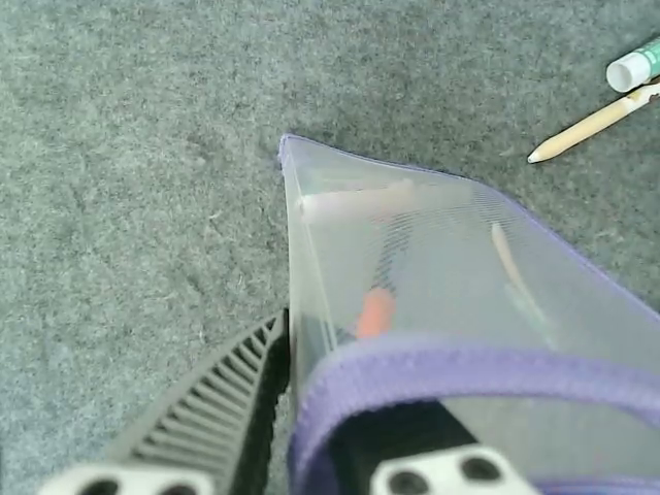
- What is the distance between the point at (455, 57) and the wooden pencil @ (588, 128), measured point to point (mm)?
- A string stretched from the point at (455, 57) to the wooden pencil @ (588, 128) would measure 92mm.
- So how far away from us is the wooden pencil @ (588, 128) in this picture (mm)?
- Measured from the camera, the wooden pencil @ (588, 128) is 286mm away.
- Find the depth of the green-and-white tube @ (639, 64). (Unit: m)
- From the viewpoint of this photo, the green-and-white tube @ (639, 64) is 0.278m away.
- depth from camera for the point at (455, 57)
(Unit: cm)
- The estimated depth of the point at (455, 57) from the camera is 28.5cm.
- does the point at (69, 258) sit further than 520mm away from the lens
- No.
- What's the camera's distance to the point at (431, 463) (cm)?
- Along the camera's viewing axis, the point at (431, 463) is 7.5cm out.
